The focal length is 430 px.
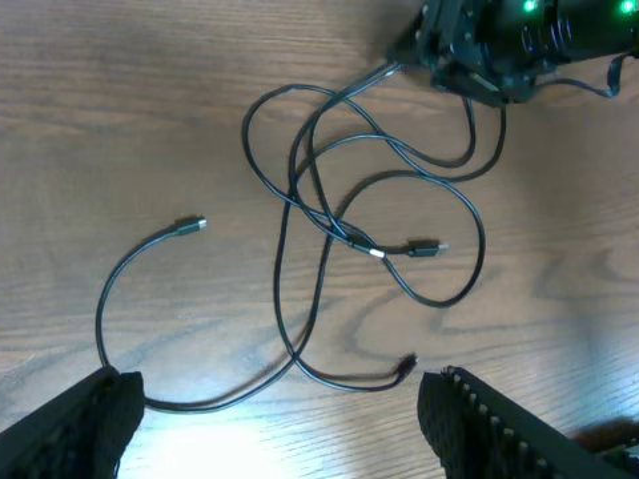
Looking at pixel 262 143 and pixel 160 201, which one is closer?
pixel 160 201

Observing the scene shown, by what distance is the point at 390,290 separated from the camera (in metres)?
0.438

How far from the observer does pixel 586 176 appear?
1.805 ft

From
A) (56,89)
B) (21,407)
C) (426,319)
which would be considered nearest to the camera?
(21,407)

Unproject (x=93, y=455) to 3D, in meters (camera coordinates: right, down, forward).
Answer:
(-0.043, 0.041, 0.079)

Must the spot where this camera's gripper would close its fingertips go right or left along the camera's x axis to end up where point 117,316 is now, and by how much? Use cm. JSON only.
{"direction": "left", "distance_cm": 16.1}

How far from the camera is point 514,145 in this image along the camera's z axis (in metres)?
0.521

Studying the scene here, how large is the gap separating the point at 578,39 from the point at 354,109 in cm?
22.0

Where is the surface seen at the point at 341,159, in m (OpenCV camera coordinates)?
(0.021, -0.082, 0.443)

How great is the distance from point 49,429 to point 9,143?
0.372 m

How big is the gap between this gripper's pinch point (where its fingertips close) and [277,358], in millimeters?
306

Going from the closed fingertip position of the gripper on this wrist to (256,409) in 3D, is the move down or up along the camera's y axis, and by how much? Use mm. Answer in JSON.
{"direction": "down", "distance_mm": 116}

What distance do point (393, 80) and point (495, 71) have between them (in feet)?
0.533

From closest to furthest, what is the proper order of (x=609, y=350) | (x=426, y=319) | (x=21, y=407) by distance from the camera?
1. (x=21, y=407)
2. (x=426, y=319)
3. (x=609, y=350)

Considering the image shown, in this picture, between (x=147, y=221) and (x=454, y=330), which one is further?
(x=454, y=330)

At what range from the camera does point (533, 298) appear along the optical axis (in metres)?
0.495

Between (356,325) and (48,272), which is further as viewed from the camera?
(356,325)

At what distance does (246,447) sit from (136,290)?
0.166 m

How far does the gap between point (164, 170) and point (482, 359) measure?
1.212 feet

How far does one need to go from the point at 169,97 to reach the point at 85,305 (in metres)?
0.201

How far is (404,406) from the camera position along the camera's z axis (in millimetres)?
424

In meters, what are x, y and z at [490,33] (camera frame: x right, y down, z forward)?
(0.124, -0.150, 0.323)

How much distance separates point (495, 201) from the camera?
0.499 meters

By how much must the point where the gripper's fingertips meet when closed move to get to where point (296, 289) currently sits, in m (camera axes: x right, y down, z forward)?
(-0.014, 0.013, 0.311)

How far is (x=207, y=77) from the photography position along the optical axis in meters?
0.409

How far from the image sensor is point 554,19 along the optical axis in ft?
0.930

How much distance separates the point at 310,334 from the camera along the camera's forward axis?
404mm
